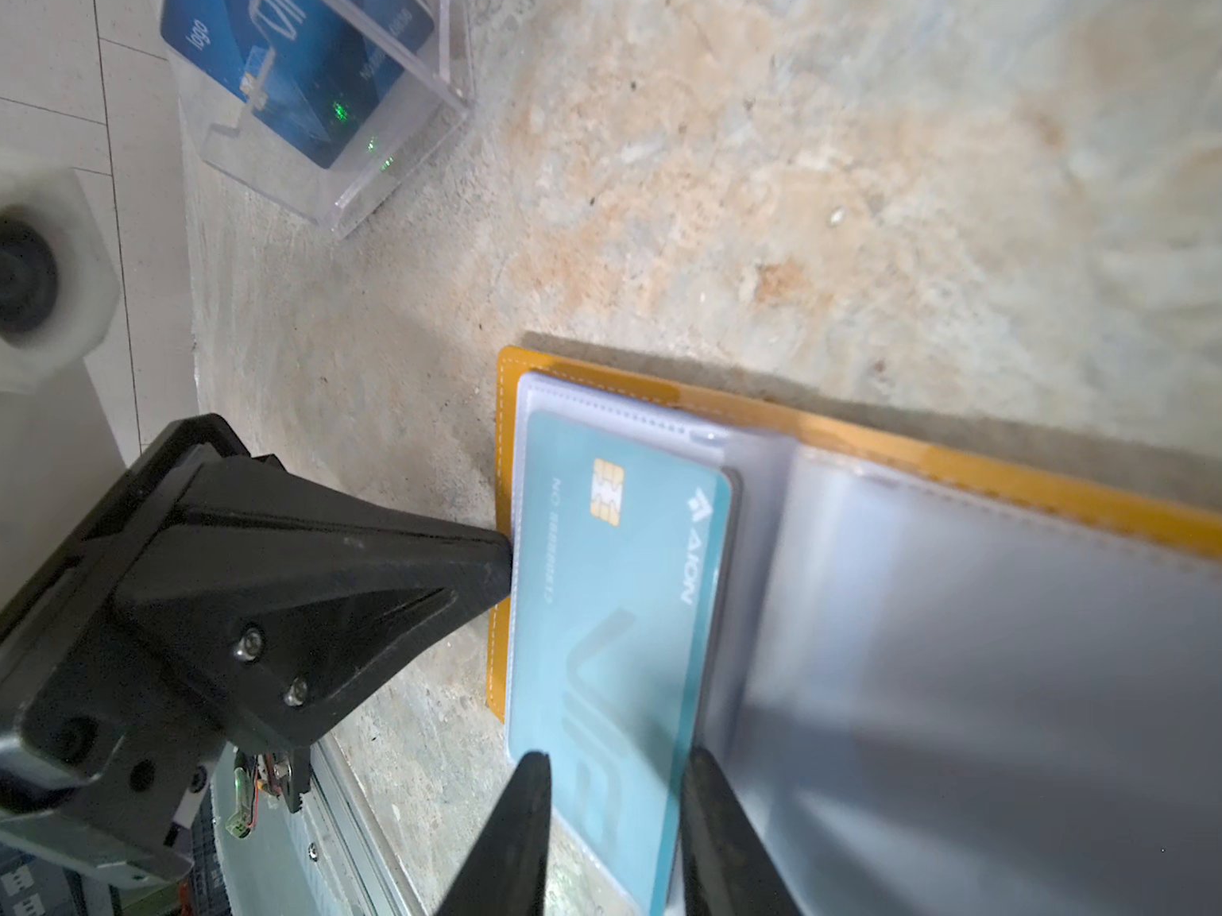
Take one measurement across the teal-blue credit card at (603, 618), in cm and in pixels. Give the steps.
True size ≈ 8.4 cm
Edge pixels: (569, 824), (633, 440)
Size in the image = √((633 − 569)² + (824 − 440)²) = 389 px
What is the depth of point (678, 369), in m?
0.106
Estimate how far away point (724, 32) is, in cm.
9.2
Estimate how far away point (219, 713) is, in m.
0.133
